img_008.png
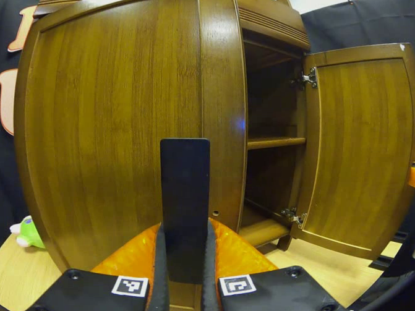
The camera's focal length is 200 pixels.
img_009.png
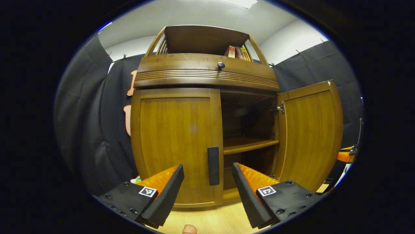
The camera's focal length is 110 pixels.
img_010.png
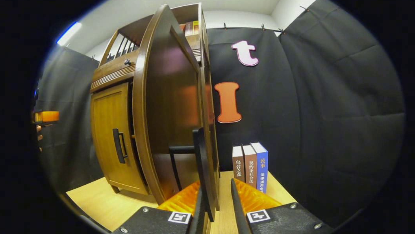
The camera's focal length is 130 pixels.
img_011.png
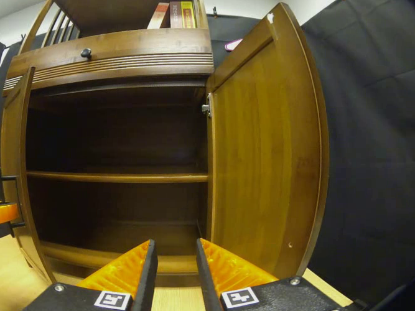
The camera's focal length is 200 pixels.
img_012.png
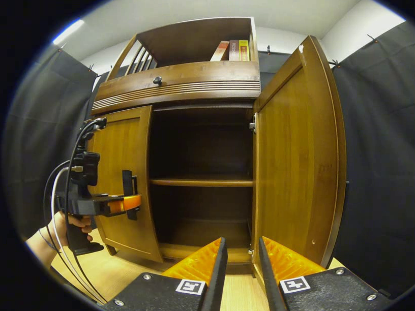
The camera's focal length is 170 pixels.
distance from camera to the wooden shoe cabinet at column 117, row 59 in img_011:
34.0 cm
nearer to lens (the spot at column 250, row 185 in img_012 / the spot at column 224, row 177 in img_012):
The spot at column 250, row 185 in img_012
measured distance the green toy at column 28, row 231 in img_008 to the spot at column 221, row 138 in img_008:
63.3 cm
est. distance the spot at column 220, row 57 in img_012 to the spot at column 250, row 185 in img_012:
57.4 cm
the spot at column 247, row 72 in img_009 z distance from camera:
34.4 cm
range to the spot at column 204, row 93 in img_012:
38.3 cm
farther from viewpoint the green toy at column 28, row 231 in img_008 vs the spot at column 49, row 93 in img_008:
The green toy at column 28, row 231 in img_008
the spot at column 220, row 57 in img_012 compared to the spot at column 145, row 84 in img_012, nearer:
The spot at column 145, row 84 in img_012
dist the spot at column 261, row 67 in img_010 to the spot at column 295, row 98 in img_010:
36.7 cm
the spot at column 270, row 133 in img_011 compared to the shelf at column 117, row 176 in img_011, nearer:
The spot at column 270, row 133 in img_011
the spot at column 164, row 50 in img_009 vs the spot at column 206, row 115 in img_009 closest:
The spot at column 206, row 115 in img_009
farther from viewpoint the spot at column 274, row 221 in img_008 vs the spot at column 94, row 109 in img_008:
The spot at column 274, row 221 in img_008
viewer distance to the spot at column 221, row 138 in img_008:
15.9 cm
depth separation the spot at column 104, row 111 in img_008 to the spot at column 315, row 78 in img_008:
19.1 cm
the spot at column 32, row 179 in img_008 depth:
18.4 cm
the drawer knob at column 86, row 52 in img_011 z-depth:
31.2 cm
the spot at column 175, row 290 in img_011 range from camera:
42.7 cm
